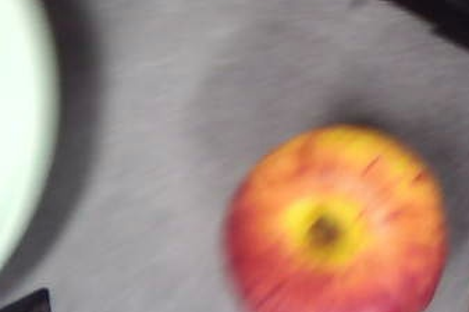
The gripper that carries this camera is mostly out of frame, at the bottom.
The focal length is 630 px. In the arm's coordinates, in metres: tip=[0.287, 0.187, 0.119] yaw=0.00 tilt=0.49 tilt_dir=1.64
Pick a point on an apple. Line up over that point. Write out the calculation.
Apple: at (337, 240)
Spot straight below the gripper: (271, 294)
Error right in the image ≈ 0.020 m
Error up in the image ≈ 0.016 m
Image right, in the arm's axes = (cos(yaw), sin(yaw)) = (cos(0.00), sin(0.00)) = (1.000, 0.000)
Image up, in the arm's axes = (-sin(yaw), cos(yaw)) = (0.000, 1.000)
Move = error right × image right + error up × image up = 0.020 × (1.000, 0.000) + 0.016 × (0.000, 1.000) = (0.020, 0.016) m
New position = tip + move = (0.287, 0.187) + (0.020, 0.016) = (0.307, 0.203) m
Length of the move = √(0.020² + 0.016²) = 0.026 m
Lined up already (within 0.02 m)? 0.026 ≥ 0.02, so no
